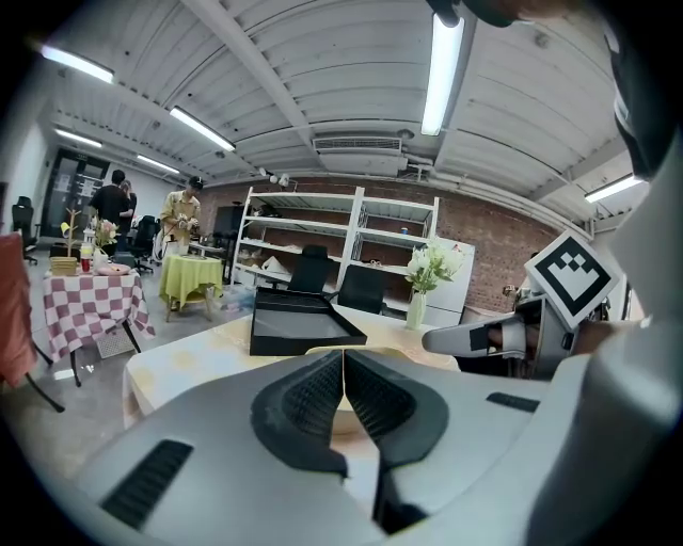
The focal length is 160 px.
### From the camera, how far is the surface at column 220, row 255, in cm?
Roughly 302.6 cm from the viewpoint.

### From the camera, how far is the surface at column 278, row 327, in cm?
Roughly 32.8 cm from the viewpoint.

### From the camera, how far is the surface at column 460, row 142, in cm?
Roughly 148.4 cm from the viewpoint.

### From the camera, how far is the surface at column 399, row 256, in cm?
Roughly 240.3 cm from the viewpoint.

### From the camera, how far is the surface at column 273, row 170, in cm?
Roughly 305.8 cm from the viewpoint.

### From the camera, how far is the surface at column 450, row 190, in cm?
Roughly 210.2 cm from the viewpoint.

